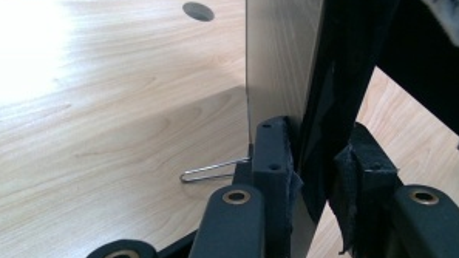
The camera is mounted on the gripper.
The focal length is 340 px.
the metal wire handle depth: 12.9 inches
